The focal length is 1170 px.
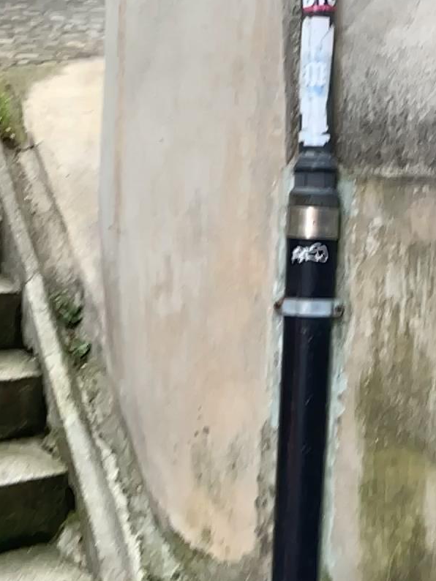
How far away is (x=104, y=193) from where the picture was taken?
2.90 m

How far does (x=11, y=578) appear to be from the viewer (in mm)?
2729

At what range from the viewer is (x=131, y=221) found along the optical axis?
9.39ft

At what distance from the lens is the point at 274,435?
260 centimetres

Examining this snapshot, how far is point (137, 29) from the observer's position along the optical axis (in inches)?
111

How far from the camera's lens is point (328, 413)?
2.60 metres

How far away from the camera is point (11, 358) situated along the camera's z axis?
3.33 metres

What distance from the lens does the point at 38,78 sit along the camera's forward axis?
4738 mm

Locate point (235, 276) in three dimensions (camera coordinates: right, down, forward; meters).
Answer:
(0.04, -0.03, 2.70)

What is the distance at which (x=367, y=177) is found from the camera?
2618 mm
